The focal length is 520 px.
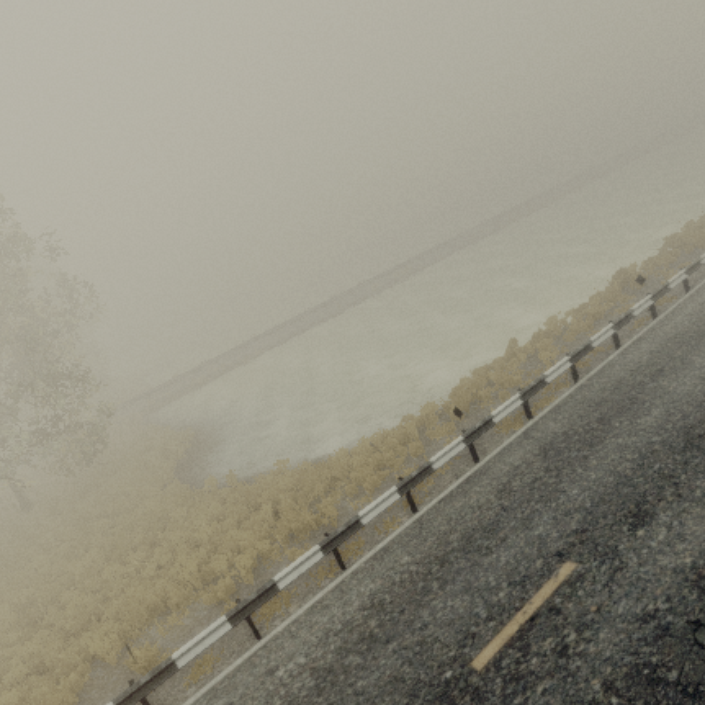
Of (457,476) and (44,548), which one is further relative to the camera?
(44,548)

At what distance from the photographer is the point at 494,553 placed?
871cm

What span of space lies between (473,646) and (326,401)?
1635 centimetres

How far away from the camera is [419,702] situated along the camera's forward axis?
661 centimetres

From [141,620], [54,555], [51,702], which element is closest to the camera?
[51,702]

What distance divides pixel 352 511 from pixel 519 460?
4.06 metres

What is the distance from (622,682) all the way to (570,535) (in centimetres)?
268

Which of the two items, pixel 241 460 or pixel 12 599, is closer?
pixel 12 599

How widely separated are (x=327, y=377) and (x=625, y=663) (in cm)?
2163

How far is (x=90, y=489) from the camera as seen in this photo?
22555 millimetres

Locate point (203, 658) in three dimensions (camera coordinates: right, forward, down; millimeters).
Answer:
(-2718, 9256, 5598)

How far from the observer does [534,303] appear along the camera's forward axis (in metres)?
25.1

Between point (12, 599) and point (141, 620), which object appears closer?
point (141, 620)

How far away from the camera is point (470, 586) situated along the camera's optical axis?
8.21 meters

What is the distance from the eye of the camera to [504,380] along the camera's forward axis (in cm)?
1531

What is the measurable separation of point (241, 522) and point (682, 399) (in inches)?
444

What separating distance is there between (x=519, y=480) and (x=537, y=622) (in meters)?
3.70

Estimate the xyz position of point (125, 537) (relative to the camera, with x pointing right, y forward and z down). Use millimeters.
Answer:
(-6919, 15539, 5659)

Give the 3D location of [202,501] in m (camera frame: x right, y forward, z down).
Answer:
(-4.99, 17.02, 4.97)

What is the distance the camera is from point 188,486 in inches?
747

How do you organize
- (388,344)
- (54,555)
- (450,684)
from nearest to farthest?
(450,684) < (54,555) < (388,344)
